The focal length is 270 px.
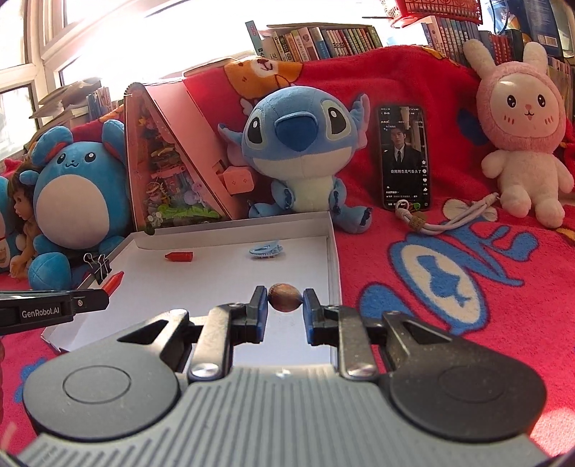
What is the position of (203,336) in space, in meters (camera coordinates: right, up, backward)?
(-0.024, -0.032, -0.072)

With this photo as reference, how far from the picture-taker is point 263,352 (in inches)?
7.91

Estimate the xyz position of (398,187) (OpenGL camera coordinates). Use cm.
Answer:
(16.9, 6.1, -36.8)

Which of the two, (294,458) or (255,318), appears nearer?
(294,458)

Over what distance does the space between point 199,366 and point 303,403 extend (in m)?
0.027

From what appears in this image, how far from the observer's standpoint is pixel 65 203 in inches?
11.84

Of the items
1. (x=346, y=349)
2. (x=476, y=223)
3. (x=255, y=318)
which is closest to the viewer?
(x=346, y=349)

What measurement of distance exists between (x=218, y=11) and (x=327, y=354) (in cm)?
70.9

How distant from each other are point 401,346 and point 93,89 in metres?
0.649

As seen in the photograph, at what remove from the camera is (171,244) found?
36.3 cm

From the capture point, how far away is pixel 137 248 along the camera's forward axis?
37.6 cm

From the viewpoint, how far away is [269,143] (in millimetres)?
297

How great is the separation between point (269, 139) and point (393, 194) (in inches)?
7.85

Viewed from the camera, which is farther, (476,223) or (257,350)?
(476,223)

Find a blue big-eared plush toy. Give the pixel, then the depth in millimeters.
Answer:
(298,151), 293 millimeters

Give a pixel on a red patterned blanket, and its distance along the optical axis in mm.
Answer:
[431,287], 222 mm

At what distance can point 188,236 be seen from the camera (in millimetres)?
355

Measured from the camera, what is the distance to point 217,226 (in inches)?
13.60

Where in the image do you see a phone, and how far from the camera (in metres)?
(404, 158), 0.360 metres

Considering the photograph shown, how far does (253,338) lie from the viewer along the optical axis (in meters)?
0.090
